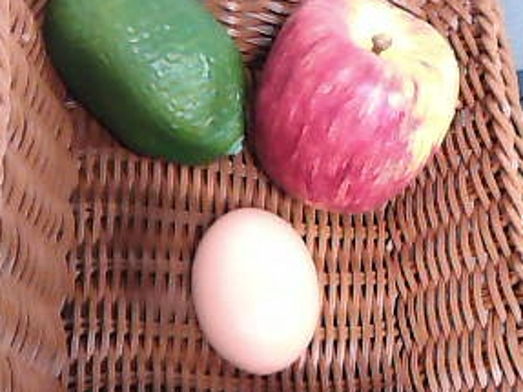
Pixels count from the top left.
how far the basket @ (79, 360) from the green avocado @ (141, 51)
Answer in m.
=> around 0.107 meters
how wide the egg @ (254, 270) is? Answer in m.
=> around 0.044 meters
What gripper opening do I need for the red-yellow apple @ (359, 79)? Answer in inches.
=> around 2.6 inches
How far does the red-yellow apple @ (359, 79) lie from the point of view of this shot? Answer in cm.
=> around 27.3 centimeters
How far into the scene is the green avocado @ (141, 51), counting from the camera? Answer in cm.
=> around 27.9 centimeters
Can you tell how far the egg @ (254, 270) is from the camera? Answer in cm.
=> around 27.7 centimeters
